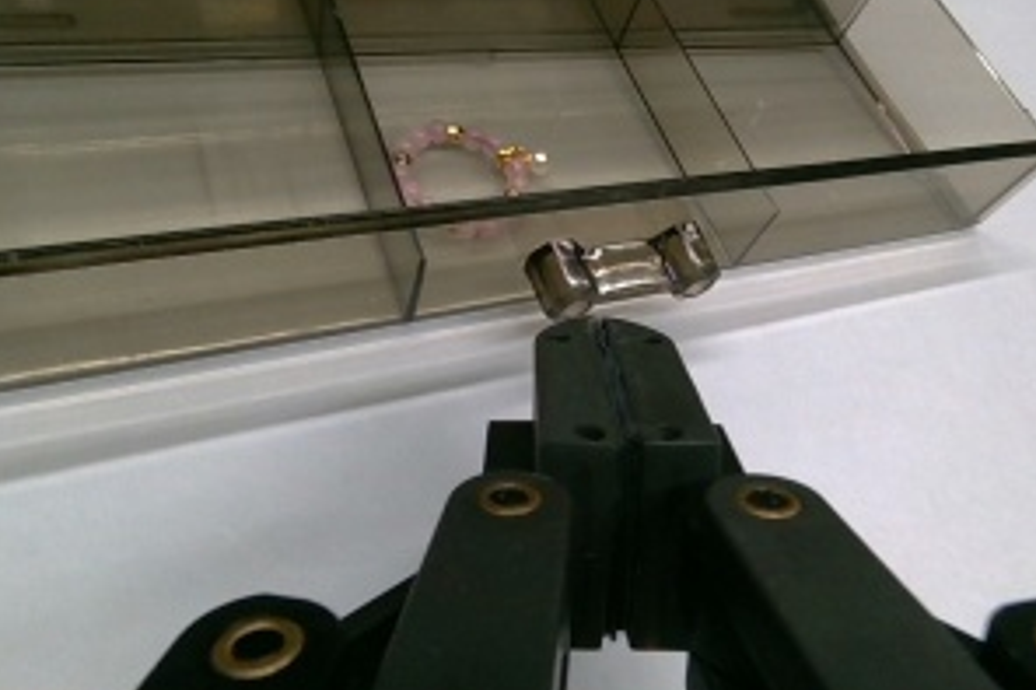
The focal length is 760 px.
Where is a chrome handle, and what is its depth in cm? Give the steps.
Position in the image: (628, 271)
Edge pixels: (534, 284), (707, 252)
Apparent span = √((707 − 534)² + (284 − 252)²) = 176 px
True span ≈ 3.2 cm
Depth = focal length × true span ÷ apparent span = 760 × 3.2 ÷ 176 = 13.8 cm
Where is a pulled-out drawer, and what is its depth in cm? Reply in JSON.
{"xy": [124, 246], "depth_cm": 9.3}
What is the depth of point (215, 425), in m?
0.115
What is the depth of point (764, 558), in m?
0.063
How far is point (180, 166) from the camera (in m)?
0.136
